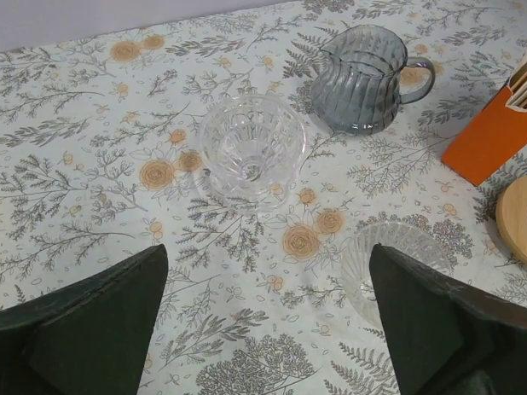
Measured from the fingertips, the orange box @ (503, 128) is 32.1 cm away.
